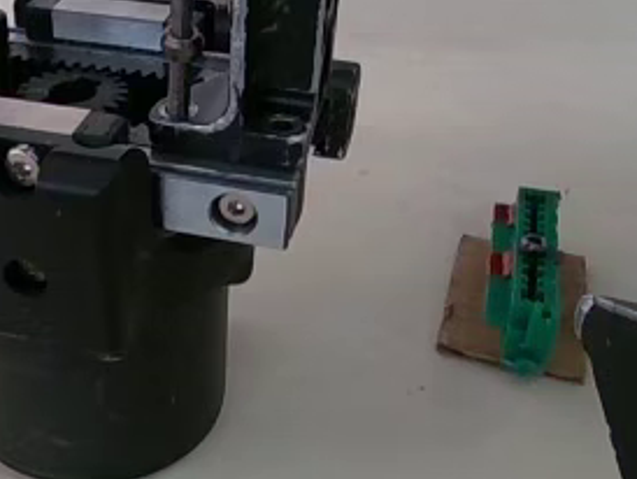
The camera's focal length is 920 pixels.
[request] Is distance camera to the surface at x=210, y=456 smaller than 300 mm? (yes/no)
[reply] Yes
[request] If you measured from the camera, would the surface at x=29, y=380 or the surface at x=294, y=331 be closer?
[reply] surface at x=29, y=380
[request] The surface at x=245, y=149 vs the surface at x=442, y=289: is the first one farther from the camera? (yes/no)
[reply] No
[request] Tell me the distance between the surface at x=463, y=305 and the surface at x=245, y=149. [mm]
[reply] 93
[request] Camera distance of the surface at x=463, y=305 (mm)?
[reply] 198
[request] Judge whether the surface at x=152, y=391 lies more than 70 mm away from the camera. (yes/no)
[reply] Yes
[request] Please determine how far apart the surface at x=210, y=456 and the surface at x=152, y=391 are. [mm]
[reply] 24
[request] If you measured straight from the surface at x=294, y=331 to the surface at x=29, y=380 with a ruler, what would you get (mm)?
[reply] 66
